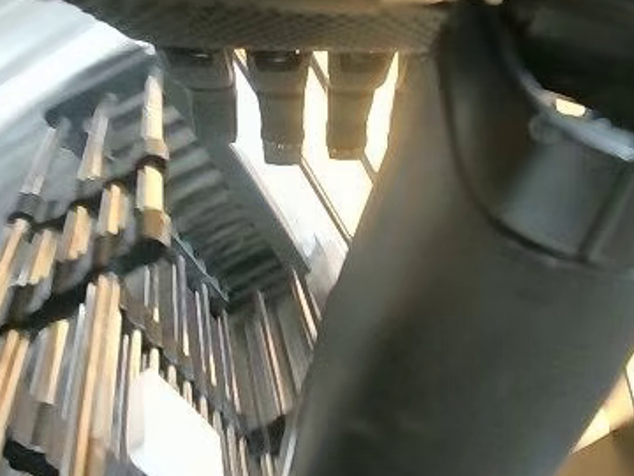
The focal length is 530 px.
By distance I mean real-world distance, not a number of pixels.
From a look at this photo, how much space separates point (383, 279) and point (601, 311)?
0.023 m

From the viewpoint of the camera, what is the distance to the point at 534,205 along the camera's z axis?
0.155 feet

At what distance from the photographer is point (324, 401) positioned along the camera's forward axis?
0.077 metres

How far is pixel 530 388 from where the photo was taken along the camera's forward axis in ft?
0.193

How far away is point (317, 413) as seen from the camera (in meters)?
0.079

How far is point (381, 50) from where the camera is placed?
76 millimetres

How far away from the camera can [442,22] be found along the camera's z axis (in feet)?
0.190

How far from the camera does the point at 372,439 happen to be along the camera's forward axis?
2.76 inches

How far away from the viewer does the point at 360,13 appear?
0.208 feet

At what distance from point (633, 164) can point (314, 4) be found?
3.8 centimetres

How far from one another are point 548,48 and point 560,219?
1.7cm

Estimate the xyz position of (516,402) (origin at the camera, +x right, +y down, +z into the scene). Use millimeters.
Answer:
(23, 18, 60)

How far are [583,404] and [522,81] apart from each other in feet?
0.131

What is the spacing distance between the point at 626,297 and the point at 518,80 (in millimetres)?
24

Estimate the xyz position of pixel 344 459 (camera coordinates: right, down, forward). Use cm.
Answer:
(0.4, 3.0, 7.5)

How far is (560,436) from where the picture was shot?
65 mm

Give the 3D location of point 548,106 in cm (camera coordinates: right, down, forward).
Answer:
(2.0, -1.1, 4.4)
